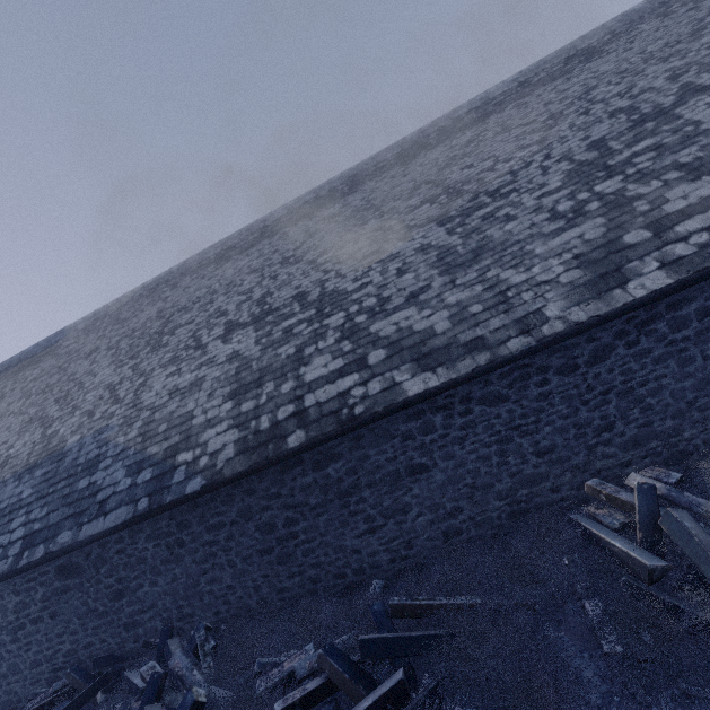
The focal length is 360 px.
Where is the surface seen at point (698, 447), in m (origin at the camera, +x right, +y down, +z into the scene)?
(5.00, 1.34, 5.28)

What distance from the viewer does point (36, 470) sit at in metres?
8.64

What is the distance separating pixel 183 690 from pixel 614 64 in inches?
623

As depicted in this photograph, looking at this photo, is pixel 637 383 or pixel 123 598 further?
pixel 123 598

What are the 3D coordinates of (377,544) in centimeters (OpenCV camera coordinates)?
(38, 319, 610)

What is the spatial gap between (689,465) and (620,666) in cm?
319

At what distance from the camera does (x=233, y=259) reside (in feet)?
38.2

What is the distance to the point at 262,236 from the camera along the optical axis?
11840mm

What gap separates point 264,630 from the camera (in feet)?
19.5

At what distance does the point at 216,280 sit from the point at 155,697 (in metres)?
9.43

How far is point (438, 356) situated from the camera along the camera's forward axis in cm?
580

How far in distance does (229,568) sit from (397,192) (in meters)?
9.63

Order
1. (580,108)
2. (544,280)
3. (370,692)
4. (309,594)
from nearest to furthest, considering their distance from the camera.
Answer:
(370,692) → (544,280) → (309,594) → (580,108)

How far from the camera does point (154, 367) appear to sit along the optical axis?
364 inches

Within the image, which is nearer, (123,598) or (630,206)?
(630,206)

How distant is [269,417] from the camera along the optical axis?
655 centimetres

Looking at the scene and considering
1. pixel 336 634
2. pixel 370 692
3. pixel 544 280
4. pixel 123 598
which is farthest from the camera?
pixel 123 598

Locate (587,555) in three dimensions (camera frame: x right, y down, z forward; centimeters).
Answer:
(295, 254, 460)

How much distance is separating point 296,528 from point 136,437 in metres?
4.21

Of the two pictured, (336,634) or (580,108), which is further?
(580,108)

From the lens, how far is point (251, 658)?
559 centimetres

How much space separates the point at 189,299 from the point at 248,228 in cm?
323

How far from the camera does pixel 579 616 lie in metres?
4.08
